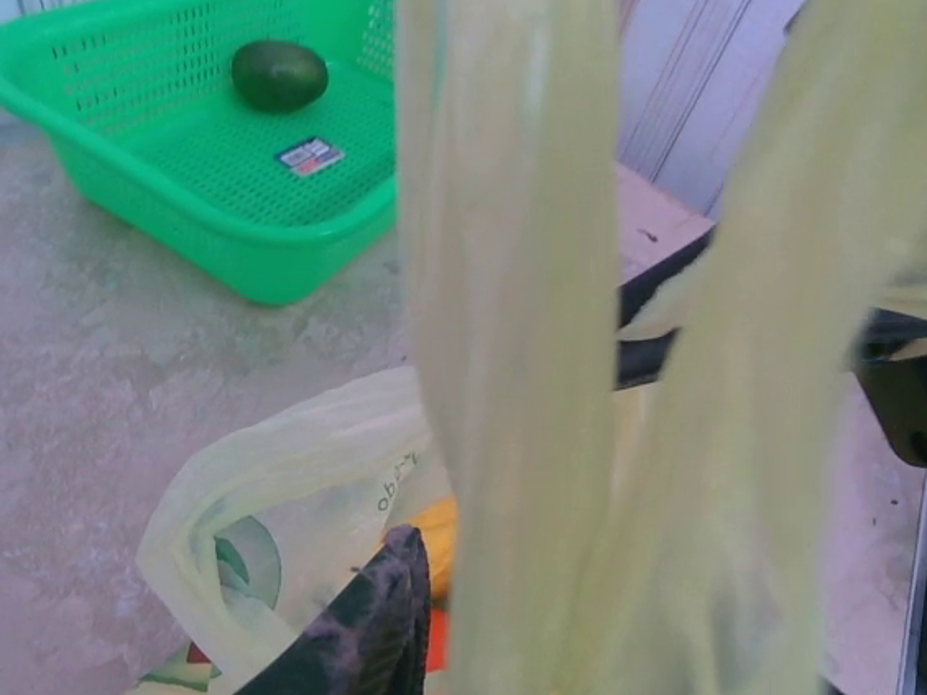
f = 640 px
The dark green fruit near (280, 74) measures 3.1 in across.
